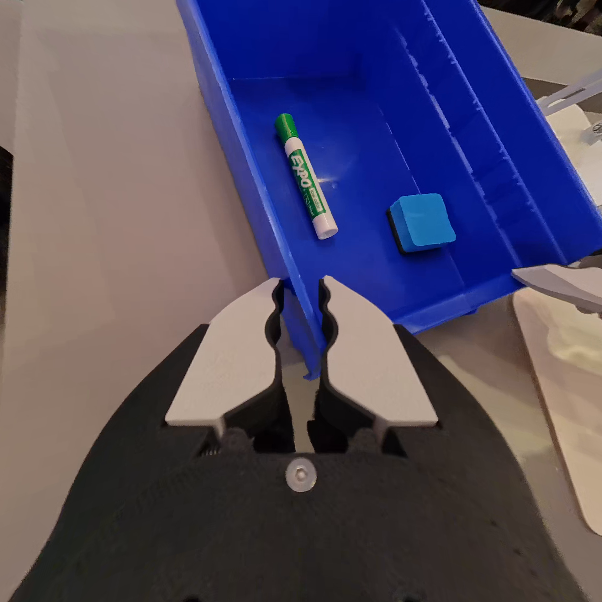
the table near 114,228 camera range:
18.9 centimetres
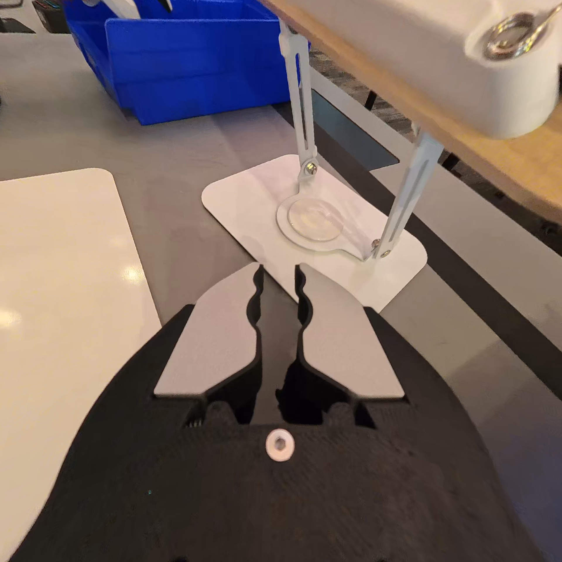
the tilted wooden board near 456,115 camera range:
8.0 centimetres
